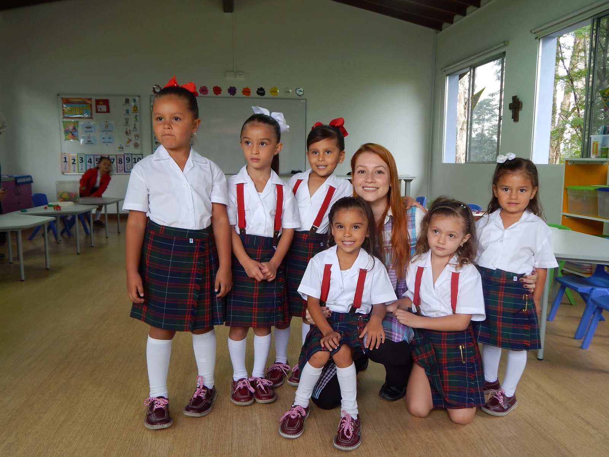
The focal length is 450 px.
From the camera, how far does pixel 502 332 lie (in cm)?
167

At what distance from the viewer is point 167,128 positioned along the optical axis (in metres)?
1.50

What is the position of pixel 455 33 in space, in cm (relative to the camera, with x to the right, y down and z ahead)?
(222, -286, 664)

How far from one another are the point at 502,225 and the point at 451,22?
6011 millimetres

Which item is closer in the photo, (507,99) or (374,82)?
(507,99)

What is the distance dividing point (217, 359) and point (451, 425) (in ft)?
3.57

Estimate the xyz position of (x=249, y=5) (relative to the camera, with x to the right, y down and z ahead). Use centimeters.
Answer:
(-85, -342, 694)

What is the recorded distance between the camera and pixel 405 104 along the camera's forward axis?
7.41m

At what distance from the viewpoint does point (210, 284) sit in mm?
1619

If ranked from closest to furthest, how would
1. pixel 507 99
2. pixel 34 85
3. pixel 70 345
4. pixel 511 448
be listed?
pixel 511 448
pixel 70 345
pixel 507 99
pixel 34 85

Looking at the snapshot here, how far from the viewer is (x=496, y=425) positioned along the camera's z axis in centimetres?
160

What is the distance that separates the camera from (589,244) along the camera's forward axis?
7.47 ft

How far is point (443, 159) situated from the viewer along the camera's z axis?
7121mm

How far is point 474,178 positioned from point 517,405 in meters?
4.85

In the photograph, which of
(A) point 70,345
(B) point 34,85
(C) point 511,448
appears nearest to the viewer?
(C) point 511,448

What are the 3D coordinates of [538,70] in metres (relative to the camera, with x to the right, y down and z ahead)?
(2.52, -1.71, 4.88)

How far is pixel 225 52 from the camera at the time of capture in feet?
22.9

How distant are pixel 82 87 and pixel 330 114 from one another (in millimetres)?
3828

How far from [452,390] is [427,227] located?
58 centimetres

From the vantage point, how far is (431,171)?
751 cm

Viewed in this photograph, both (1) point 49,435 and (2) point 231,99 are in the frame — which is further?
(2) point 231,99

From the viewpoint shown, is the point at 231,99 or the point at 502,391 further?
the point at 231,99

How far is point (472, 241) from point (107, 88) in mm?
6737
